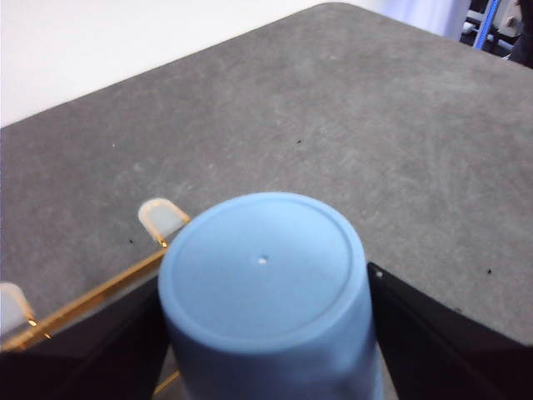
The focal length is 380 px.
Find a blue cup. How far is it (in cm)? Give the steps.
Location: (265, 292)
Endpoints: (166, 317), (368, 289)
Apparent span = sqrt((368 - 166)^2 + (317 - 289)^2) = 204 px
Real span ≈ 5.1 cm
Depth = focal length * real span / apparent span = 380 * 5.1 / 204 = 9.5 cm
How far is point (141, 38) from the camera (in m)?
0.561
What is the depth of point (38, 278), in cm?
34.4
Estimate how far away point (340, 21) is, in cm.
70.1
